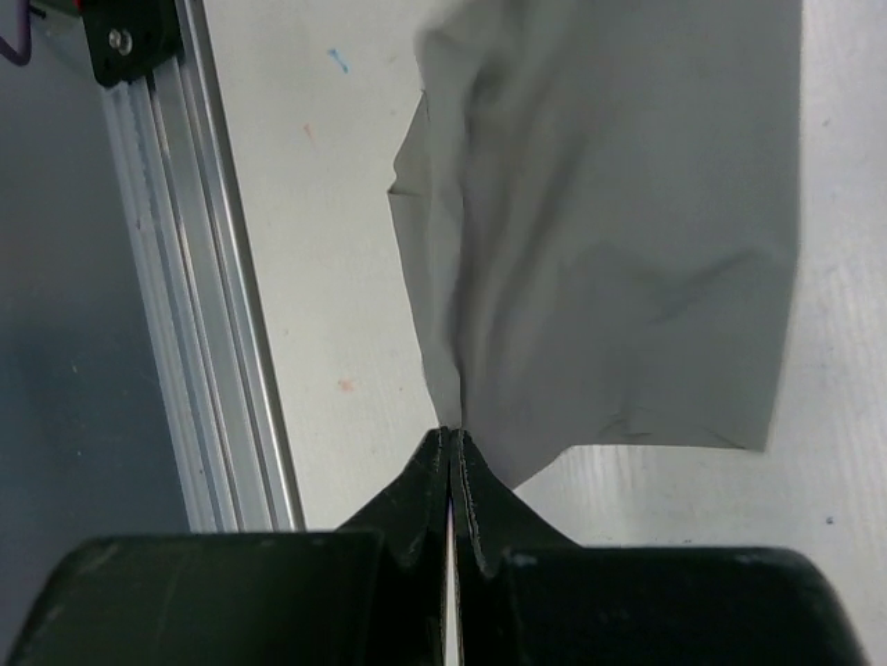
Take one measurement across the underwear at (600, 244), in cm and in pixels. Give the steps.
True size ≈ 14.2 cm
Edges: (428, 244), (798, 244)
Apparent size = 798 − 428 = 370 px
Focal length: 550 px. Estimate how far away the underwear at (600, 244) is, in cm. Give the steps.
Distance = focal length × true size ÷ apparent size = 550 × 14.2 ÷ 370 = 21.1 cm
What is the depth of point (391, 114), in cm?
25.1
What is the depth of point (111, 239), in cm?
34.7
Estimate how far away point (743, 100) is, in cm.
18.6
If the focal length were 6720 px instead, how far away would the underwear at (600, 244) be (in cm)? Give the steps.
Distance = focal length × true size ÷ apparent size = 6720 × 14.2 ÷ 370 = 257.9 cm
